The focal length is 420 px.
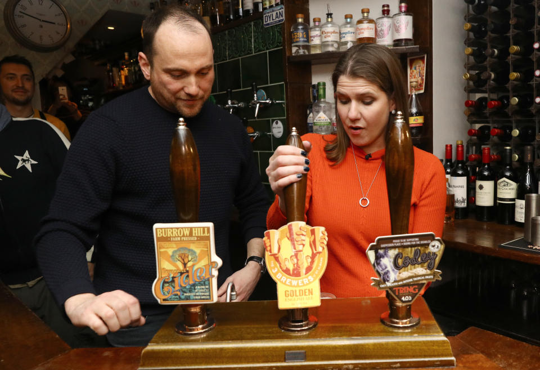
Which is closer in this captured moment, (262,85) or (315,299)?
(315,299)

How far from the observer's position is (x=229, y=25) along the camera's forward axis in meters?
3.02

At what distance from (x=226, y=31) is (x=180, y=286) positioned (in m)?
2.73

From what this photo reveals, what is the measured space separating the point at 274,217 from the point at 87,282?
49 cm

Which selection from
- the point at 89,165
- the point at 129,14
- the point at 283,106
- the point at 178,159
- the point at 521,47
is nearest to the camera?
the point at 178,159

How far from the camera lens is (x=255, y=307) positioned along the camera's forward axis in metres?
0.84

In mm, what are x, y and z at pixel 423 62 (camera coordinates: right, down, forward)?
(880, -701, 2402)

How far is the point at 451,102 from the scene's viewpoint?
2.58 meters

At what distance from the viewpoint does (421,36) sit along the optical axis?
2.37 meters

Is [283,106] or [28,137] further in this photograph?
[283,106]

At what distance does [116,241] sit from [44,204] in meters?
1.32

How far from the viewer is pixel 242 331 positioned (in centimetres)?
74

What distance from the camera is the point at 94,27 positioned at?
171 inches

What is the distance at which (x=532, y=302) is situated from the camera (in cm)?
198

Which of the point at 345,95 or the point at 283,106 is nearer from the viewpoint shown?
the point at 345,95

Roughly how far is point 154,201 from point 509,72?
7.04 feet

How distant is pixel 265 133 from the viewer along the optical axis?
2910mm

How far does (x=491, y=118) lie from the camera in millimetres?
2436

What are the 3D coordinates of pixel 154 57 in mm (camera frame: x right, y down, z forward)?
(-305, -337, 1107)

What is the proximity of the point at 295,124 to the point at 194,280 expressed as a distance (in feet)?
6.92

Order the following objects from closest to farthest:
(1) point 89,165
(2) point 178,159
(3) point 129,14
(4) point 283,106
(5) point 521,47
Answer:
(2) point 178,159 → (1) point 89,165 → (5) point 521,47 → (4) point 283,106 → (3) point 129,14

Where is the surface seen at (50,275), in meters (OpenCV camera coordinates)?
(-0.48, 0.20, 0.92)

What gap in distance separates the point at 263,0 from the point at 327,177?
1817 millimetres
